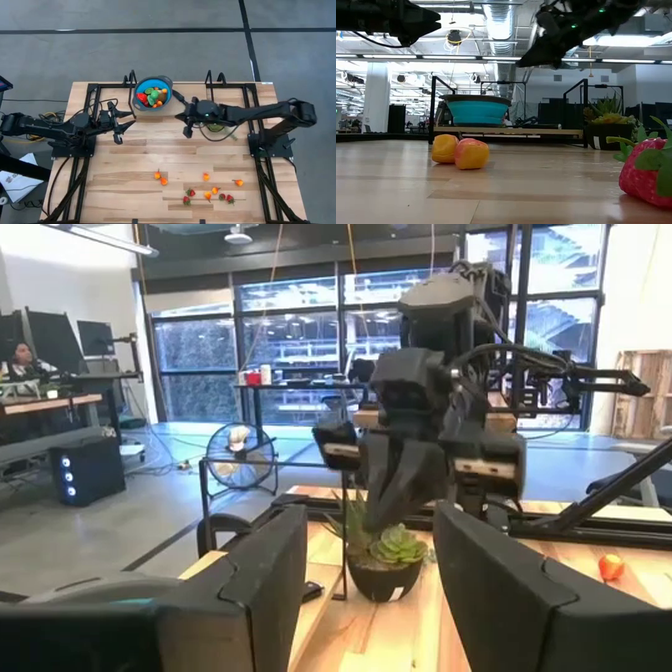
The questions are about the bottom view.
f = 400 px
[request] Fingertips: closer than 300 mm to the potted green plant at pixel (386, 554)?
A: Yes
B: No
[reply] B
